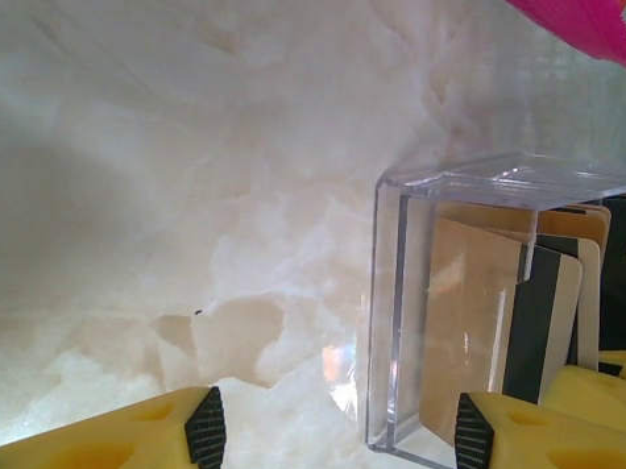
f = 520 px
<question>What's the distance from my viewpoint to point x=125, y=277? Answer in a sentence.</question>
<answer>The camera sees point x=125, y=277 at a depth of 11.8 centimeters.</answer>
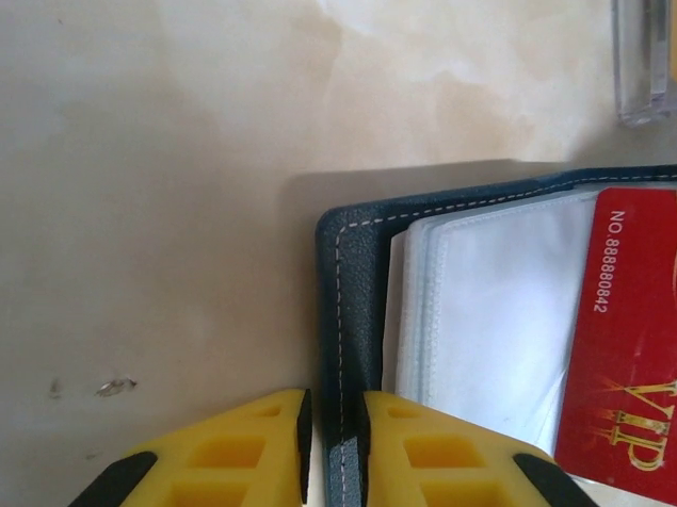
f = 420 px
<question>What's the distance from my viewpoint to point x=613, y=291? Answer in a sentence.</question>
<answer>The camera sees point x=613, y=291 at a depth of 10.8 centimeters.</answer>
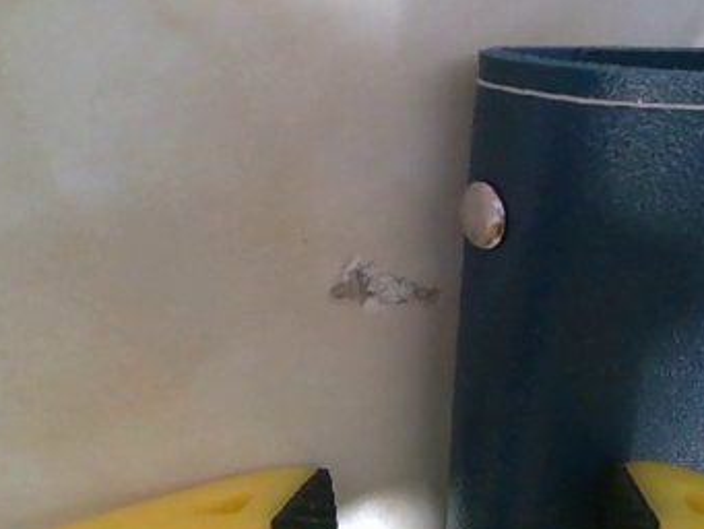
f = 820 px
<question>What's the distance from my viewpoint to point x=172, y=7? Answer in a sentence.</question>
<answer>The camera sees point x=172, y=7 at a depth of 7.3 centimeters.</answer>
